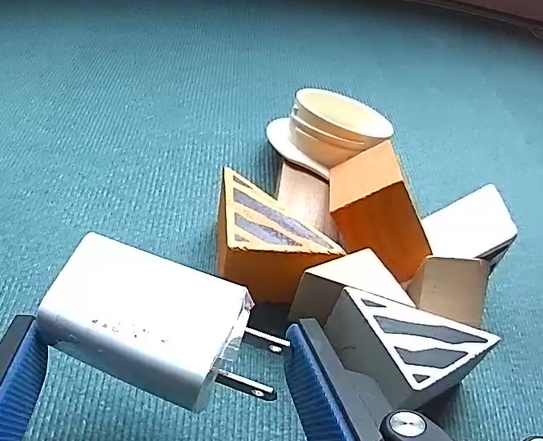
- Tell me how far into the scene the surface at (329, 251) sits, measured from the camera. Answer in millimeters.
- Seen from the camera, the surface at (329, 251) lies at a depth of 165 millimeters.
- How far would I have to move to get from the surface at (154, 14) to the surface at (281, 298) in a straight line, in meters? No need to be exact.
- As the crow flies, the surface at (154, 14) to the surface at (281, 298) is 0.27 meters.
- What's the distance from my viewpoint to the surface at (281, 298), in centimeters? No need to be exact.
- In this image, the depth of the surface at (281, 298) is roughly 18 centimeters.
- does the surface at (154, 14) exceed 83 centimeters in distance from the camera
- nope
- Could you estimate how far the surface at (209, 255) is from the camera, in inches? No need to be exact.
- From the lens, the surface at (209, 255) is about 8 inches away.
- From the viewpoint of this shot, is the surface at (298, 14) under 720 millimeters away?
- yep
